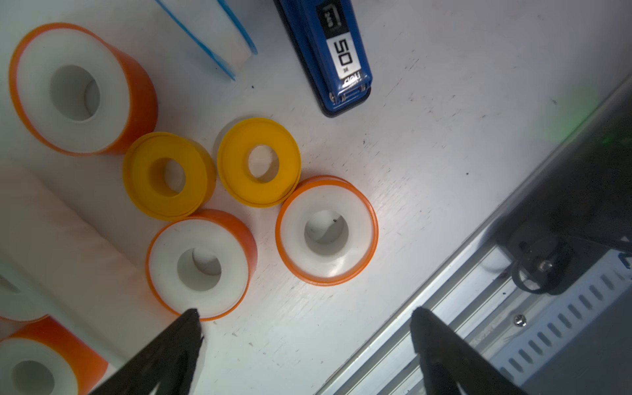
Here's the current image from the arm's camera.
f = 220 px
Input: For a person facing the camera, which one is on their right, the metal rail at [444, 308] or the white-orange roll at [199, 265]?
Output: The white-orange roll
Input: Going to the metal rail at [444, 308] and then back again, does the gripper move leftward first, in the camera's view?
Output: No
